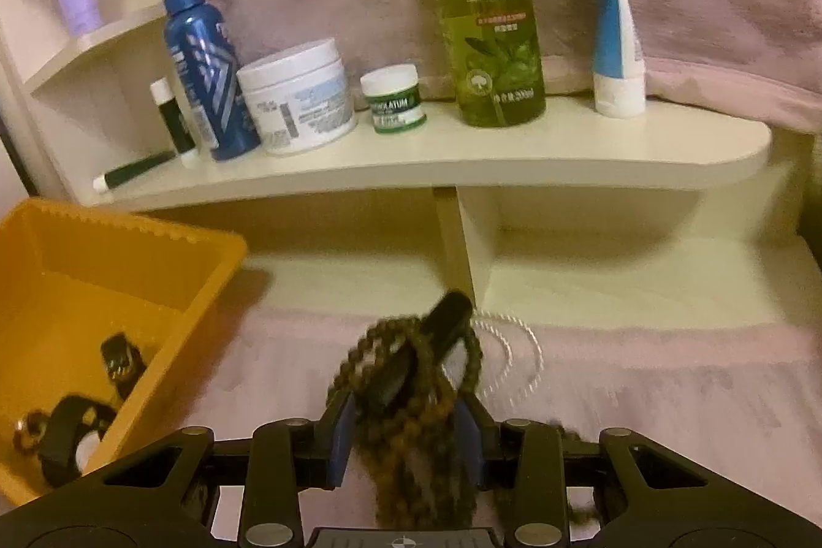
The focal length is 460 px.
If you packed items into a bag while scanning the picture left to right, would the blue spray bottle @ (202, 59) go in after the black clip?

no

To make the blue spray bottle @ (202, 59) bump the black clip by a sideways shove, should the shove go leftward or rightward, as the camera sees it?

rightward

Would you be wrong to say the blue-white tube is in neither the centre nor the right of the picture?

yes

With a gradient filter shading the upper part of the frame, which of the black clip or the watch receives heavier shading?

the black clip

